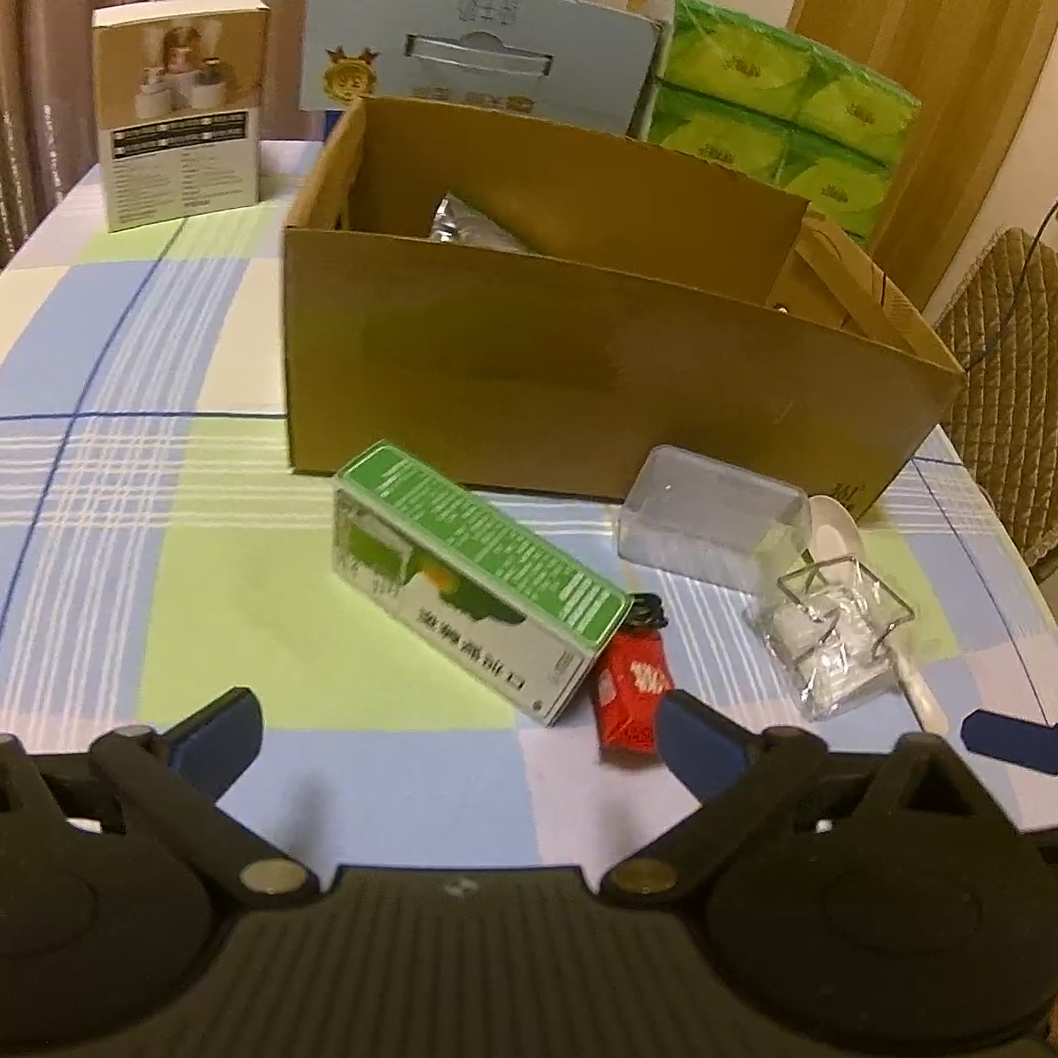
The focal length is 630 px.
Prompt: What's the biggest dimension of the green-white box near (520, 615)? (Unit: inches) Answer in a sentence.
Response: The estimate for the length of the green-white box near (520, 615) is 4.4 in.

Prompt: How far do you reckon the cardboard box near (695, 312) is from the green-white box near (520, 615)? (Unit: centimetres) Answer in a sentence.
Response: The green-white box near (520, 615) lies at a distance from the cardboard box near (695, 312) of about 13.6 cm.

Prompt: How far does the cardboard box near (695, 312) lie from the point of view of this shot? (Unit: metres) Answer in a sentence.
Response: From the lens, the cardboard box near (695, 312) is about 0.224 m away.

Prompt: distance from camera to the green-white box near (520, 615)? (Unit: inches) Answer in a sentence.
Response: In this image, the depth of the green-white box near (520, 615) is roughly 8.2 in.

